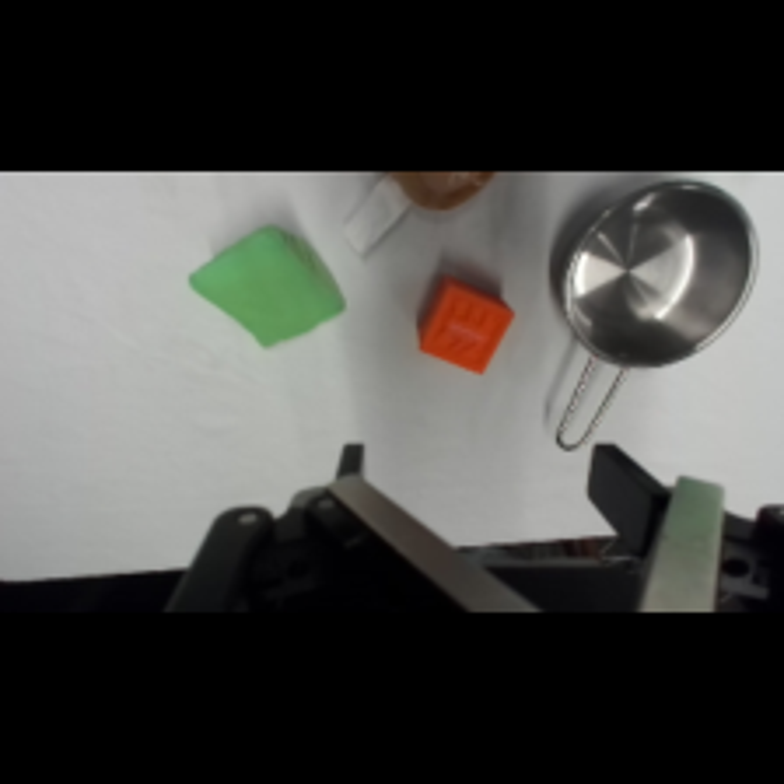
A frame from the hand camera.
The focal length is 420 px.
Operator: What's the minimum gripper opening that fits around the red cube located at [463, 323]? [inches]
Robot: 2.4
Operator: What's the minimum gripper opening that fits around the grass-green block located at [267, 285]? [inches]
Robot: 3.2
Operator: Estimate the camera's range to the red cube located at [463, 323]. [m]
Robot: 0.326
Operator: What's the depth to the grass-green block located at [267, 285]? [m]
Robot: 0.322
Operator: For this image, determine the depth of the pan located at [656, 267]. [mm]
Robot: 350
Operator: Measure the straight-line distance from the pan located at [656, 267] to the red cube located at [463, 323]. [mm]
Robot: 173
